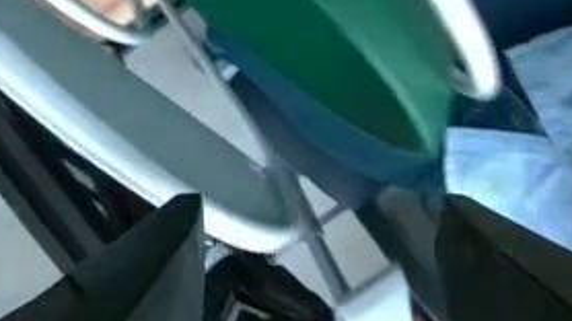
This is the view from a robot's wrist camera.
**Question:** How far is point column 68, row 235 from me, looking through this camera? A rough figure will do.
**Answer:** 234 millimetres

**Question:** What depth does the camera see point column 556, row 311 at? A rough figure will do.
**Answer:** 72 millimetres

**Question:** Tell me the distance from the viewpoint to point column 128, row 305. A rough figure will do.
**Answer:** 68 millimetres

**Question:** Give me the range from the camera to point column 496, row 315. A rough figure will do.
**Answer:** 85 millimetres

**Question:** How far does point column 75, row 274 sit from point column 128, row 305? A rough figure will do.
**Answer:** 10 millimetres

